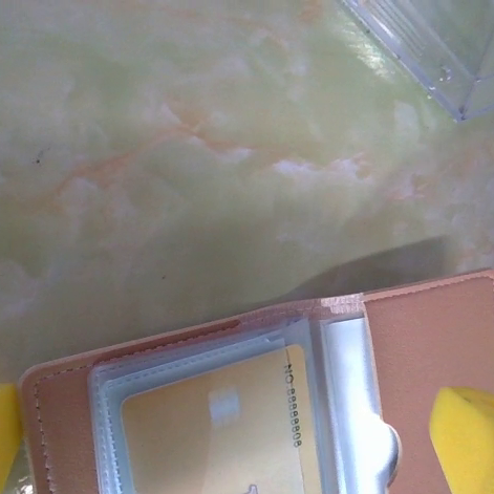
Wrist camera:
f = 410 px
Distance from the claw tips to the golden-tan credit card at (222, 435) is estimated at 0.023 meters.
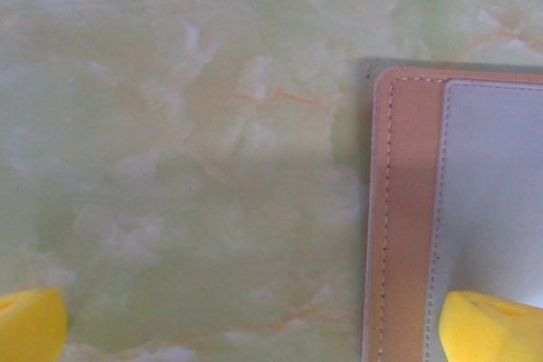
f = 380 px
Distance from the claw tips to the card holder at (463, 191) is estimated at 0.060 meters.
